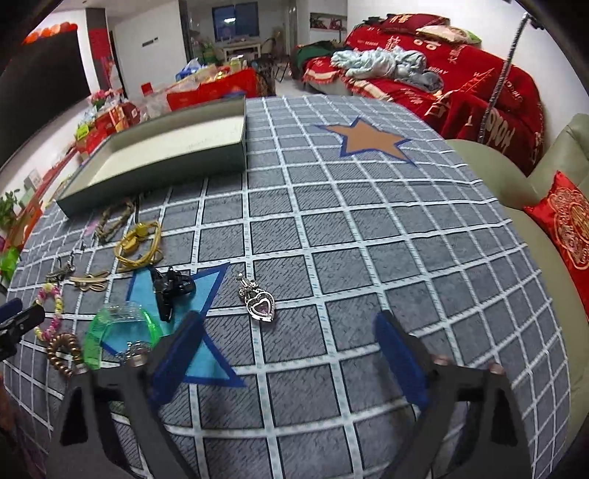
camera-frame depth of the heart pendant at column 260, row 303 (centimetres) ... 13.9
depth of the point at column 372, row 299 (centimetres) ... 14.1
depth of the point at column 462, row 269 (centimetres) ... 15.1
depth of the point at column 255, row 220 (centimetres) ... 18.6
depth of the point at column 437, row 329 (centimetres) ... 12.4
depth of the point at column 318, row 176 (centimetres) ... 22.0
